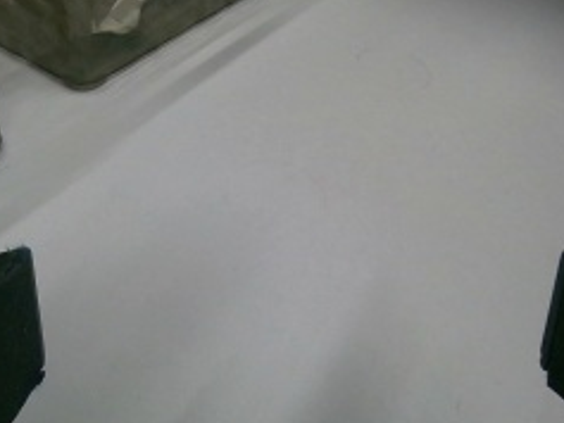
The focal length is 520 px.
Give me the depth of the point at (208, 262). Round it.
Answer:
Estimated at 17 cm.
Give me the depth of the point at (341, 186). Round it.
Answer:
Estimated at 21 cm.
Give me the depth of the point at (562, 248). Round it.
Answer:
Estimated at 21 cm.
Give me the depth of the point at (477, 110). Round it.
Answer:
Estimated at 27 cm.
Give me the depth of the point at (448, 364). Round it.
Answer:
Estimated at 16 cm.
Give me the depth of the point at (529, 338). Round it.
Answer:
Estimated at 18 cm.
